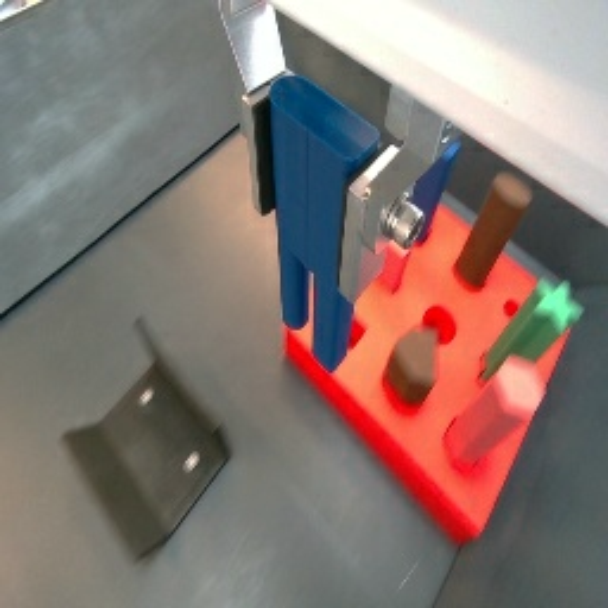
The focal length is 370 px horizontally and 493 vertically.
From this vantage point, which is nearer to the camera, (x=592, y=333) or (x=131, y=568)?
(x=131, y=568)

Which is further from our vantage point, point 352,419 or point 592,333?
point 592,333

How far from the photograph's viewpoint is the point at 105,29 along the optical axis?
488mm

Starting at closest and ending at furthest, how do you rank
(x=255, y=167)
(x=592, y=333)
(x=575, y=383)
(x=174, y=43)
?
(x=255, y=167) → (x=575, y=383) → (x=592, y=333) → (x=174, y=43)

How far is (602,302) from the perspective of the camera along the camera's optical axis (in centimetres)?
43.6

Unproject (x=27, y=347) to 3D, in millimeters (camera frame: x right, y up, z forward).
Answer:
(-312, -38, 425)

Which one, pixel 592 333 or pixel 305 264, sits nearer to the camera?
pixel 305 264

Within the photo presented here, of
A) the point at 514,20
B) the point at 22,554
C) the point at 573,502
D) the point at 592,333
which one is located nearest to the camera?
the point at 514,20

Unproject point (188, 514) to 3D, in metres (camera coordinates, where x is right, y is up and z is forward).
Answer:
(-0.105, -0.153, 0.357)

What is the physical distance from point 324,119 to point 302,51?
1.879 ft

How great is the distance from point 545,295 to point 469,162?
0.258 metres

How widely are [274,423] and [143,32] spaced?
442 millimetres

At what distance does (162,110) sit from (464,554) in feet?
1.801

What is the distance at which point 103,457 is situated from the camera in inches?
14.09

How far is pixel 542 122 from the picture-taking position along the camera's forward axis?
0.200 feet

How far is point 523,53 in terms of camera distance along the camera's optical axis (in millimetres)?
61

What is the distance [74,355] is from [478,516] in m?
0.436

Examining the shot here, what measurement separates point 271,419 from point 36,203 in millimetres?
350

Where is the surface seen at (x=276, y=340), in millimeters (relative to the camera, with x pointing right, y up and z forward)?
(-24, -33, 438)

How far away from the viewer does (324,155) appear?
0.369ft

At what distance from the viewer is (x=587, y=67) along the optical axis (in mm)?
56

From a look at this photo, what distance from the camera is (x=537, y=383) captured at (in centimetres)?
26.0

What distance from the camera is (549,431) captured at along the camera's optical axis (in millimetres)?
370
